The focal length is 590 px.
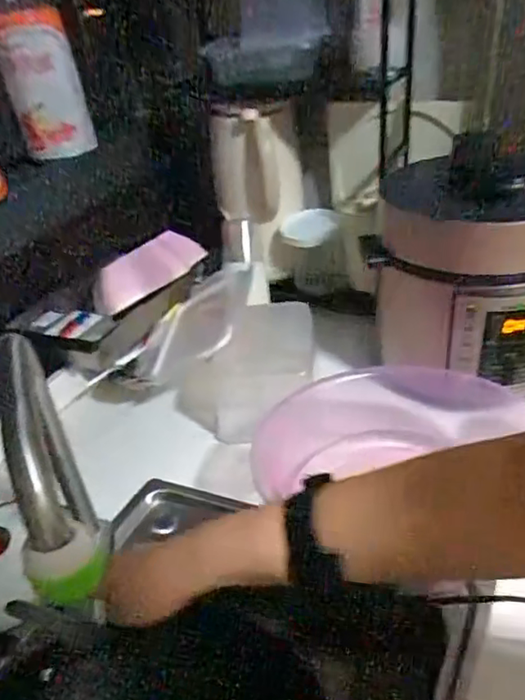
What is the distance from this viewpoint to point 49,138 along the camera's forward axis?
0.93 meters

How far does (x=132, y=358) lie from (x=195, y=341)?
0.374 ft

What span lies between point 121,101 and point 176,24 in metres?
0.19

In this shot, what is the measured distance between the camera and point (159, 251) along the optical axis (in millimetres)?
960

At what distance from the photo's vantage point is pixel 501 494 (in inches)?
11.66

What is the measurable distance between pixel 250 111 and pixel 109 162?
232 millimetres

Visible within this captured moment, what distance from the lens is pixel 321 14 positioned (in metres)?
0.81

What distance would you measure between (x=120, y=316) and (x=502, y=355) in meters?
0.55

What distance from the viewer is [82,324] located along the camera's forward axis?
90.3cm

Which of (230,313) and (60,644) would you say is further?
(230,313)

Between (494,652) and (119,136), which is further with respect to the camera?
(119,136)

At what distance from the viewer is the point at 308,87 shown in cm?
93.6

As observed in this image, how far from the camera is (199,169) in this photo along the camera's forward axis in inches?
40.39

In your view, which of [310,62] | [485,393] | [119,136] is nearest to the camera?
[485,393]

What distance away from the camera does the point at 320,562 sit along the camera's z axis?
345mm

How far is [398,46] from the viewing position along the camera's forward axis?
0.88 m

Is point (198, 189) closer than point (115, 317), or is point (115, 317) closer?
point (115, 317)

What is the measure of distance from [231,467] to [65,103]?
1.779 ft

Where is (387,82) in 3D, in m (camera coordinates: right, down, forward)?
(0.179, -0.367, 0.920)

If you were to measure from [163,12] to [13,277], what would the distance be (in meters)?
0.40

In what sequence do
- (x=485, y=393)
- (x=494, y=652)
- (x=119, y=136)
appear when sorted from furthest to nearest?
1. (x=119, y=136)
2. (x=485, y=393)
3. (x=494, y=652)

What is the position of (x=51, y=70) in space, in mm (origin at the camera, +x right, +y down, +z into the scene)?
(-268, -345, 858)

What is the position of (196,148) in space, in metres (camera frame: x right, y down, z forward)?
(-0.100, -0.300, 1.000)
